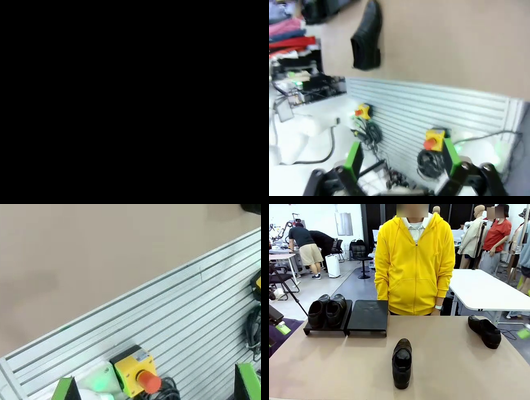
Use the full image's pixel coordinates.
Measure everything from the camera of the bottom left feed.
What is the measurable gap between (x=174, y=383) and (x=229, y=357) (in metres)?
0.24

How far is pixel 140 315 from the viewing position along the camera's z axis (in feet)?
2.01

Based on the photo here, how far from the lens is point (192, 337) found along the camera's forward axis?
28.60 inches

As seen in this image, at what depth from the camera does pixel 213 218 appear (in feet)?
1.49

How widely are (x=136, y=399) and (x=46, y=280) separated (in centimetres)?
42.0

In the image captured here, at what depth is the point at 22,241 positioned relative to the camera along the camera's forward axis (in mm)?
301

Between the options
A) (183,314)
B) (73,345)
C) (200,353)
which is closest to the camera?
(73,345)

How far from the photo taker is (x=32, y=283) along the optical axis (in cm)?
32.2

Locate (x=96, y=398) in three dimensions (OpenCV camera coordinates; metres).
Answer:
(-0.070, 0.191, 0.550)

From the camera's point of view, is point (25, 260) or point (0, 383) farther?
point (0, 383)

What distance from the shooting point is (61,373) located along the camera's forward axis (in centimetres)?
54.3

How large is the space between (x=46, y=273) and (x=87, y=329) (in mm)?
236

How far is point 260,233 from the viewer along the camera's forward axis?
770mm

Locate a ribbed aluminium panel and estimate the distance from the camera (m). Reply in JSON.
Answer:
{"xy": [200, 316], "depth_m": 0.721}

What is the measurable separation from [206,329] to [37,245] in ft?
1.83

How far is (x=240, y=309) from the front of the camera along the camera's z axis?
818mm

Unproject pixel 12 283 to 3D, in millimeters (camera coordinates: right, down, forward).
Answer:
(-134, -21, 309)

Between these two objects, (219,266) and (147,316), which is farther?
(219,266)
